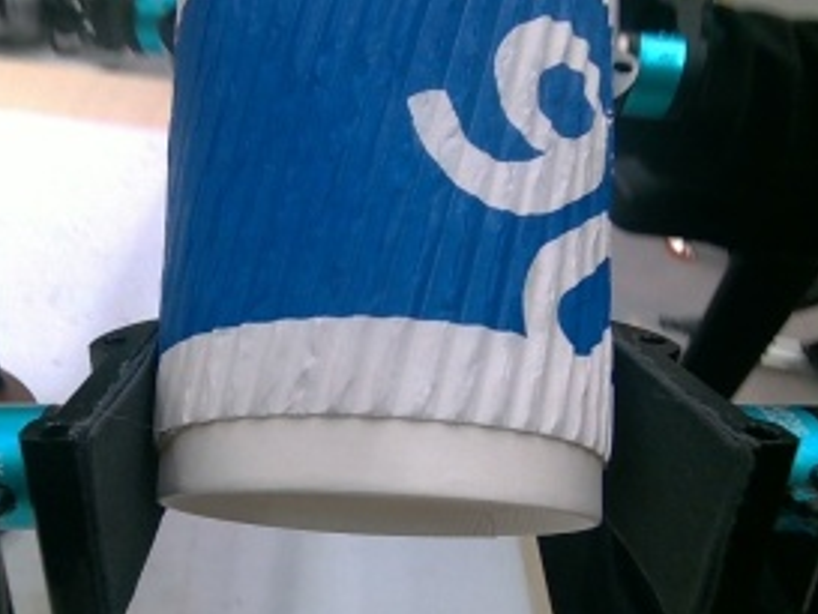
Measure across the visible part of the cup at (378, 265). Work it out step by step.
Actual span ≈ 5.7 cm
Endpoints: (167, 264), (610, 267)
Span in pixels = √((610 - 167)² + (267 - 264)²) = 443 px
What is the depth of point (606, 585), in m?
0.362
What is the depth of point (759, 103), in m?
0.281
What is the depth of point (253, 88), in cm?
7.7
